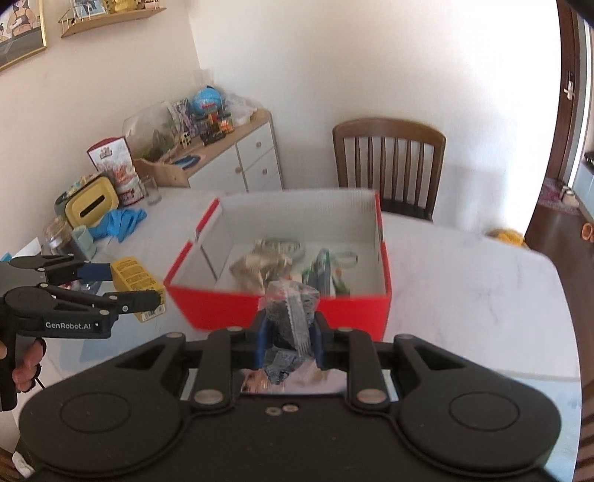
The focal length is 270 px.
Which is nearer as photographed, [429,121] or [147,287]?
[147,287]

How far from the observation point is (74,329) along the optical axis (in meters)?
0.128

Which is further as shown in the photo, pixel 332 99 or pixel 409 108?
pixel 332 99

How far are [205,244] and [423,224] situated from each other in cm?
40.8

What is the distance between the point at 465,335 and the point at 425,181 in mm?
872

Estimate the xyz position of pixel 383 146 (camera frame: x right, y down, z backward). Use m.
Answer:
(0.379, -0.434, -1.030)

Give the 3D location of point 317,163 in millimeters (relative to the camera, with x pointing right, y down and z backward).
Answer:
(125, -424, -1271)

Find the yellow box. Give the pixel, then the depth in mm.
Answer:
(136, 280), 213 mm

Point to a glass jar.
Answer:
[56,239]

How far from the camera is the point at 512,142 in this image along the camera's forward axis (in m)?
0.783

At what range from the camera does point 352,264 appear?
0.453m

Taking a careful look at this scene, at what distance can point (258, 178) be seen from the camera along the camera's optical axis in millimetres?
1198

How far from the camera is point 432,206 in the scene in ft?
3.436

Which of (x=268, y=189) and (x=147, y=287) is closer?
(x=147, y=287)

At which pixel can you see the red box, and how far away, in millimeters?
(232, 310), 330 millimeters

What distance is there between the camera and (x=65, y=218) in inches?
23.81

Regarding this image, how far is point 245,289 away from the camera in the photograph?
42.3 centimetres

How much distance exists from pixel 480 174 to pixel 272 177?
97.2 cm

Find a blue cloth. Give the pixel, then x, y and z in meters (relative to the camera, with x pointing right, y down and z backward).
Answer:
(119, 223), at (-0.465, -0.080, -0.643)

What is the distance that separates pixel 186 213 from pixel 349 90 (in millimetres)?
811

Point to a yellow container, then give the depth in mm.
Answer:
(91,202), 655 mm

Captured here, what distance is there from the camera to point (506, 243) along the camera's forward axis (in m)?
0.424

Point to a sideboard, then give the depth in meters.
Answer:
(238, 148), 1.021 meters
